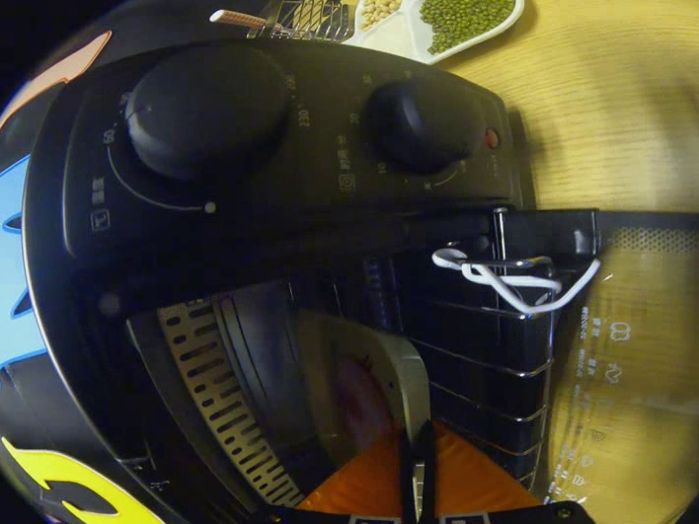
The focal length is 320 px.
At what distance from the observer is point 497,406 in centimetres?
11.0

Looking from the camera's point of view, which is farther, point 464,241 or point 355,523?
point 464,241

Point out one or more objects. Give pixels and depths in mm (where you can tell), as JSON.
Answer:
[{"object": "electric oven", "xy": [292, 165], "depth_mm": 75}, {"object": "desk", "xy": [665, 94]}, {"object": "wire rack", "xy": [489, 360]}, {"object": "cream plate", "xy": [381, 373]}, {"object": "small wire basket", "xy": [296, 17]}, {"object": "slotted inner wall", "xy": [212, 381]}]

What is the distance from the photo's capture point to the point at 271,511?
0.194 feet

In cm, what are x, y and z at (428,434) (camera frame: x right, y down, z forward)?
(3.1, 8.4, 11.4)

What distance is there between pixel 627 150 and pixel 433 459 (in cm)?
16.8

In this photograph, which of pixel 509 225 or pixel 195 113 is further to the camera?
pixel 509 225

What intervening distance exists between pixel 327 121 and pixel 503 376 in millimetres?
118

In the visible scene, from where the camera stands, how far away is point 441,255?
104 millimetres

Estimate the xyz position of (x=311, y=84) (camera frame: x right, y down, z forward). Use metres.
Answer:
(-0.014, -0.057, 0.077)

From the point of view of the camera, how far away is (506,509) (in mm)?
54

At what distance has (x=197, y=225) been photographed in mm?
65

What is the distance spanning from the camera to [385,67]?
0.291 ft

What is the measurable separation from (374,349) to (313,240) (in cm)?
8.7

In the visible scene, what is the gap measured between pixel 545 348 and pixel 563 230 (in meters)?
0.049

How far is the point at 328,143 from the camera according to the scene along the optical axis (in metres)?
0.079

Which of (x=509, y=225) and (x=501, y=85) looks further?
(x=501, y=85)

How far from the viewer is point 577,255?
0.088 m
